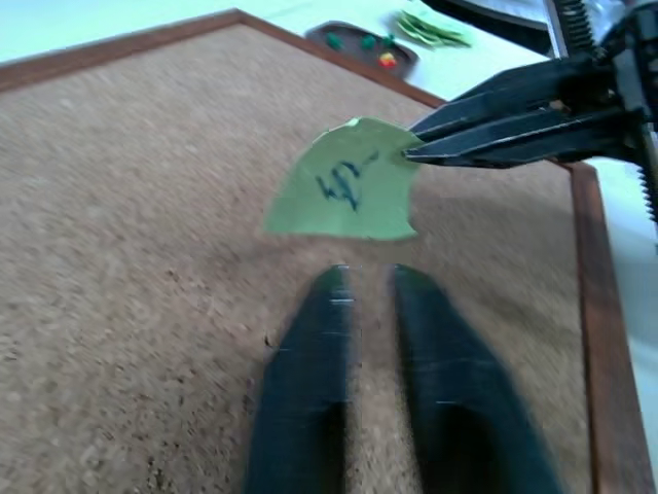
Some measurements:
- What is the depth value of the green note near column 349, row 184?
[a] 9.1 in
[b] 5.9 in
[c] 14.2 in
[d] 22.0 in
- b
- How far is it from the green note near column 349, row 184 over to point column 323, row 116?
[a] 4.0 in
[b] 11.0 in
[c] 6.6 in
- a
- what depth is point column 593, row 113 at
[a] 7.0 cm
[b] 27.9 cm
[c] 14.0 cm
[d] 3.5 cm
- c
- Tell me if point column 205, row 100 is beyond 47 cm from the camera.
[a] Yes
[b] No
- b
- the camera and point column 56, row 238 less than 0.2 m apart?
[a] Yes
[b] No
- a
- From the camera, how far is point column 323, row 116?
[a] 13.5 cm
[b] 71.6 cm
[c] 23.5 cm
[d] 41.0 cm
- c
